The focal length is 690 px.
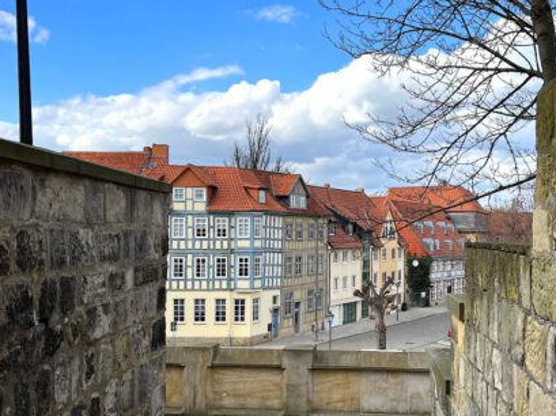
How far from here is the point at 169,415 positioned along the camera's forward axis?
369 inches

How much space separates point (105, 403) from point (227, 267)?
26.8 meters

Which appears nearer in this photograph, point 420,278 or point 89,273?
point 89,273

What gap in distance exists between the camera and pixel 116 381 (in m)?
3.46

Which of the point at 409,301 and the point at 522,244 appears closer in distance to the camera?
the point at 522,244

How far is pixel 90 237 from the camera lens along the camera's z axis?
10.2ft

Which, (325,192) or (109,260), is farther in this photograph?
(325,192)

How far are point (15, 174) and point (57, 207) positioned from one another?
1.05ft

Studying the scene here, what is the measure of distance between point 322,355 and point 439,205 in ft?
10.3

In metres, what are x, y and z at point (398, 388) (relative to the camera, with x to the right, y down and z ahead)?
(1.58, 2.36, 8.83)

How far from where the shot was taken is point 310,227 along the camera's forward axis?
1346 inches

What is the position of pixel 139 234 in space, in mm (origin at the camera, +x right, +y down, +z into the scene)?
(-736, 144, 3747)

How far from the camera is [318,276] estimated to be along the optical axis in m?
35.1

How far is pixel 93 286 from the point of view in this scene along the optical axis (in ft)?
10.3

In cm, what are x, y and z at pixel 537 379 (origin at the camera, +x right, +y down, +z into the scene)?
(102, 67, 260)

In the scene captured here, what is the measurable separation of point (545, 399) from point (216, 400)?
732 cm

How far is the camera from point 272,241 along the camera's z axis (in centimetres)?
3131

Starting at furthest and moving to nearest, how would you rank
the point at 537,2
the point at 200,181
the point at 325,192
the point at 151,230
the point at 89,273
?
the point at 325,192 > the point at 200,181 > the point at 537,2 > the point at 151,230 > the point at 89,273

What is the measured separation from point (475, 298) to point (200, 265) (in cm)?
2648

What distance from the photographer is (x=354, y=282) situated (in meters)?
38.4

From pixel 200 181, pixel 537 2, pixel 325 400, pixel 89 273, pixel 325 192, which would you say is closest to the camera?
pixel 89 273

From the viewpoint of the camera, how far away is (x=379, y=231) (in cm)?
672

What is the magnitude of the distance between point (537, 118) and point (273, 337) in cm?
2939
